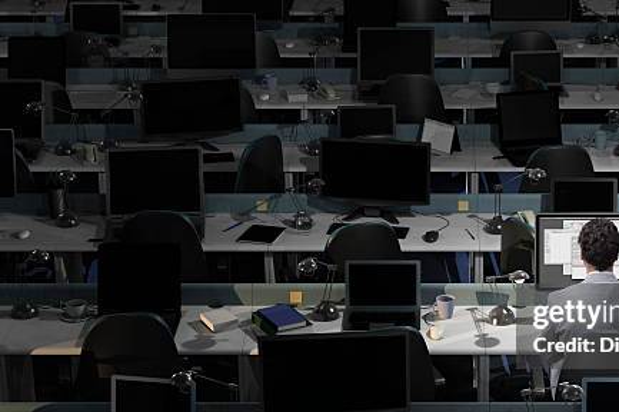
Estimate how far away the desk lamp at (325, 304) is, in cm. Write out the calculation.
Edges: (315, 257), (318, 321)
Actual size ≈ 30.3 cm
Size in pixels = √((318 - 315)² + (321 - 257)²) = 64 px
Focal length ≈ 1500 px
Depth = focal length · actual size / size in pixels = 1500 · 30.3 / 64 = 710.2 cm
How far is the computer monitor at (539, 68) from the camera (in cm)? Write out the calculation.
Edges: (509, 68), (562, 68)
Actual size ≈ 37.5 cm
Size in pixels = 562 - 509 = 53 px
Depth = focal length · actual size / size in pixels = 1500 · 37.5 / 53 = 1061.3 cm
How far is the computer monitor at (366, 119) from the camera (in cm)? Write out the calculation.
Edges: (337, 122), (395, 120)
Actual size ≈ 36.1 cm
Size in pixels = √((395 - 337)² + (122 - 120)²) = 58 px
Depth = focal length · actual size / size in pixels = 1500 · 36.1 / 58 = 933.6 cm
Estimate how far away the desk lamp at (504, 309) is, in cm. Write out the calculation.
Edges: (509, 272), (509, 324)
Actual size ≈ 24.2 cm
Size in pixels = 324 - 272 = 52 px
Depth = focal length · actual size / size in pixels = 1500 · 24.2 / 52 = 698.1 cm
